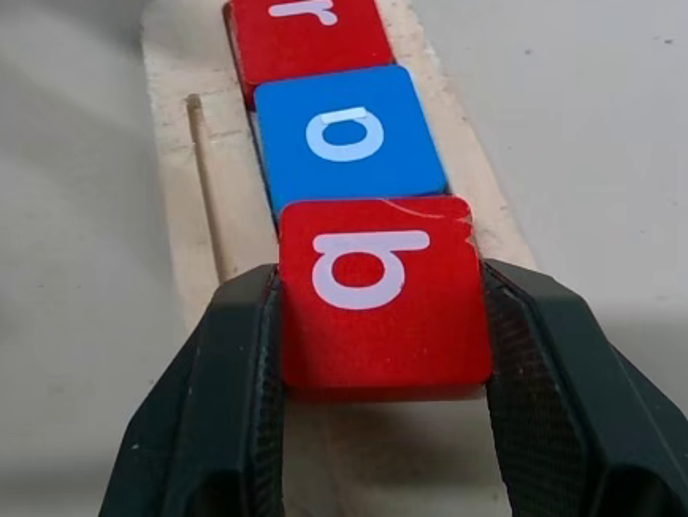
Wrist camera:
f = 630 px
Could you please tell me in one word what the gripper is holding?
Block
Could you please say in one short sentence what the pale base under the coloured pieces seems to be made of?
It seems to be made of wood.
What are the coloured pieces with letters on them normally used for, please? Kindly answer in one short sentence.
They are normally used for learning letters and spelling words.
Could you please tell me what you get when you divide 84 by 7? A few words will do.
It is twelve.
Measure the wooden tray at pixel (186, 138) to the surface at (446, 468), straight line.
Roughly 7.1 centimetres
